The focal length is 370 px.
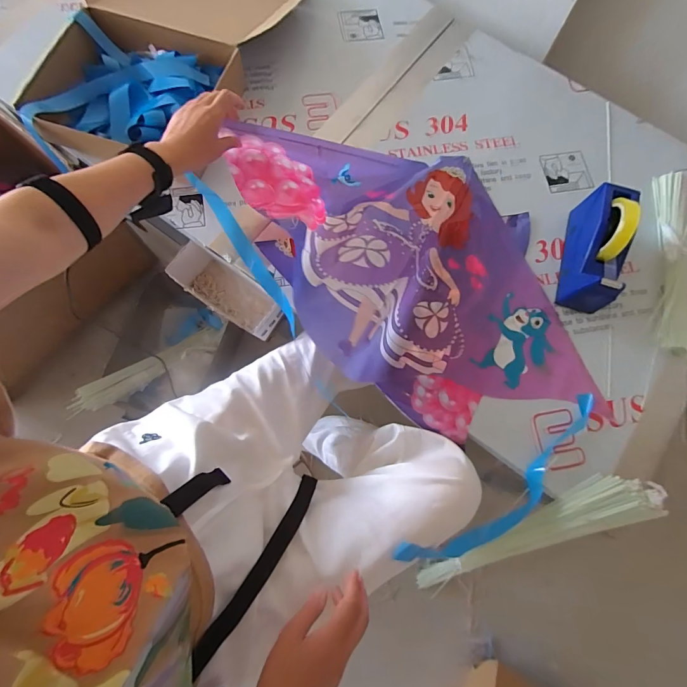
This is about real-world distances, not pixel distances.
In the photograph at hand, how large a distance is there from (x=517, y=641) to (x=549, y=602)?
0.13 metres

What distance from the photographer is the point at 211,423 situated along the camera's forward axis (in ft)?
1.69

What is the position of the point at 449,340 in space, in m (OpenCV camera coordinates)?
(0.188, -0.006, 0.648)

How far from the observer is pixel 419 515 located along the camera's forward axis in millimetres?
521

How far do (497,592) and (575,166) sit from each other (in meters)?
1.10

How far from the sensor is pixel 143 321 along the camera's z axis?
1087 millimetres

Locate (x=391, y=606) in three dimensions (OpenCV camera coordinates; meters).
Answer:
(0.127, 0.697, 0.973)

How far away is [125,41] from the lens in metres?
0.76

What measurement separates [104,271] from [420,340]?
94.8 cm

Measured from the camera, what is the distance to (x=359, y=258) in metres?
0.60

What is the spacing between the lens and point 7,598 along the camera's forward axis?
0.668 feet

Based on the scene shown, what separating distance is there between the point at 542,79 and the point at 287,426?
0.91 metres

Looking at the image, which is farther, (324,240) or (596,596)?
(596,596)

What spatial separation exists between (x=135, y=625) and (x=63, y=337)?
105.4 centimetres

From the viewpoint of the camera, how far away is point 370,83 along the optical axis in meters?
0.79

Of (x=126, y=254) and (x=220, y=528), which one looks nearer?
(x=220, y=528)

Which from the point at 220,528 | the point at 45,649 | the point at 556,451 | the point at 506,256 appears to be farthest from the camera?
the point at 506,256

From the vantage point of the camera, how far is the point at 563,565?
1.01m

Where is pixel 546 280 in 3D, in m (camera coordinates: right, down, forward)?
(0.380, -0.118, 0.687)

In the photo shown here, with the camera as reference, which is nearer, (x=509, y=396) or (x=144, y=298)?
(x=509, y=396)

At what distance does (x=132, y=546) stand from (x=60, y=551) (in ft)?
0.19

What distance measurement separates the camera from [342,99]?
77.6 cm

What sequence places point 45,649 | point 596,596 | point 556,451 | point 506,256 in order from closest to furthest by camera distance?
point 45,649 < point 556,451 < point 506,256 < point 596,596
